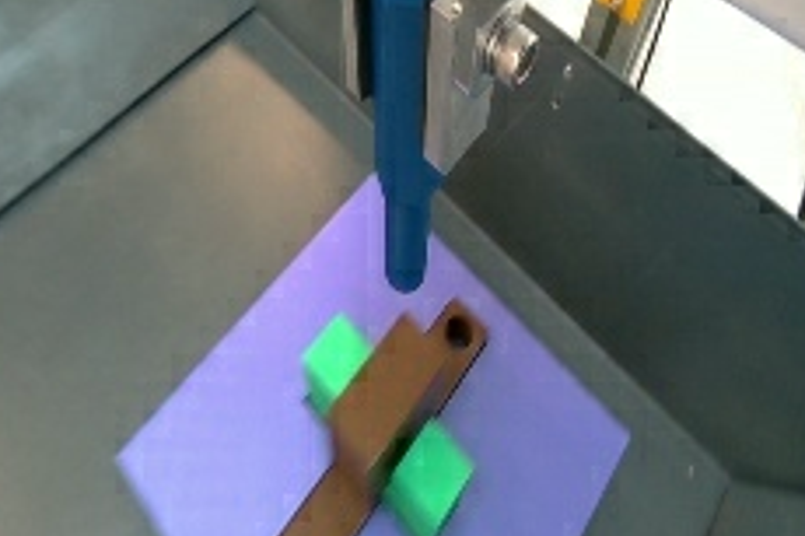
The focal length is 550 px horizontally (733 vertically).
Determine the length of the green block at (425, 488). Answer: It's 5.2 cm long.
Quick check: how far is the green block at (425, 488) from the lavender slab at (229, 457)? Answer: Roughly 13.1 cm.
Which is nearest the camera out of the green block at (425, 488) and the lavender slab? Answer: The green block, I think.
